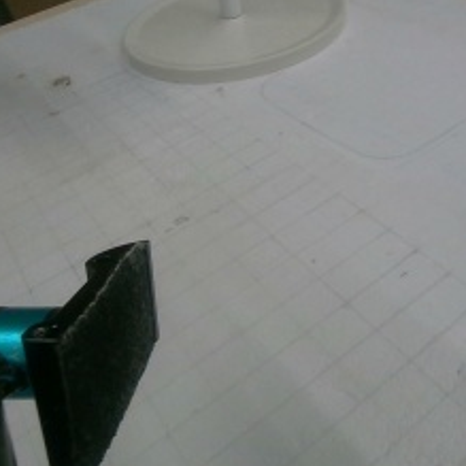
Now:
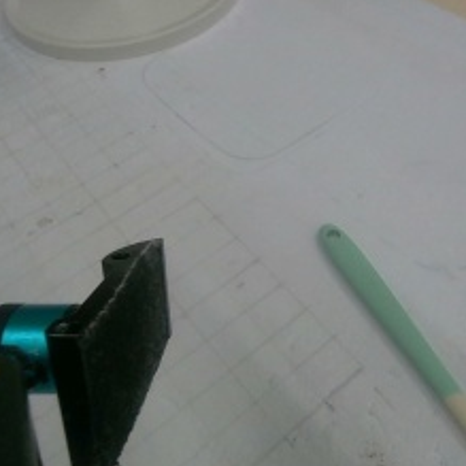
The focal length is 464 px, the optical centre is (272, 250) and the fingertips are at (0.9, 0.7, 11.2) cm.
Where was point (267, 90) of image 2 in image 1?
[391, 98]
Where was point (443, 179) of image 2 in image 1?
out of view
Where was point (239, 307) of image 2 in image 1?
[407, 296]
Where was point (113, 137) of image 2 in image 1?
[241, 144]
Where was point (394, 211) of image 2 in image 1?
out of view
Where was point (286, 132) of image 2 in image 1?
[420, 134]
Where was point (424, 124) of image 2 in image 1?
out of view
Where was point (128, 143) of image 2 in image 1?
[257, 148]
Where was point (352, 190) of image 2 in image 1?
out of view
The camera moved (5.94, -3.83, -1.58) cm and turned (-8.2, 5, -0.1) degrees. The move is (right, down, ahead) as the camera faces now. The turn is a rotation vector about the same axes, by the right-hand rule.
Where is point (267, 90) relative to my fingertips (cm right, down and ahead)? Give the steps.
Same point in image 1: (391, 98)
Lens distortion: small
Corrected for the turn = (391, 98) rotated by (8.2, -5, 0.1) degrees = (355, 24)
Disparity in x = 355 - 267 = 88 px
Pixels from centre = 355 - 272 = 83 px
Depth = (focal length × move right - pixels from centre × move ahead) / disparity = (464 × 5.94 - 83 × (-1.58)) / 88 = (2756.16 - (-131.14)) / 88 = 2887.3 / 88 = 32.8 cm
Right of the camera = (x - centre x) × depth / focal length = (267 - 272) × 32.8 / 464 = -0.4 cm
Down from the camera = (y - centre y) × depth / focal length = (90 - 250) × 32.8 / 464 = -11.3 cm
From the fingertips = (right, down, depth) - fingertips = (-0.4, -11.3, 32.8) - (0.9, 0.7, 11.2) = (-1.3, -12.0, 21.6) cm
Is that point where the fingertips would close? no
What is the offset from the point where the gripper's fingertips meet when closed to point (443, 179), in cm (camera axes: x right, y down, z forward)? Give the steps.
Same point in image 1: out of view, so can't triangulate
Estimated depth ≈ 27.1 cm
Right of the camera = (x - centre x) × depth / focal length = (443 - 272) × 27.1 / 464 = 10.0 cm
Down from the camera = (y - centre y) × depth / focal length = (179 - 250) × 27.1 / 464 = -4.1 cm
From the fingertips = (right, down, depth) - fingertips = (10.0, -4.1, 27.1) - (0.9, 0.7, 11.2) = (9.1, -4.8, 15.9) cm
Is that point where the fingertips would close? no
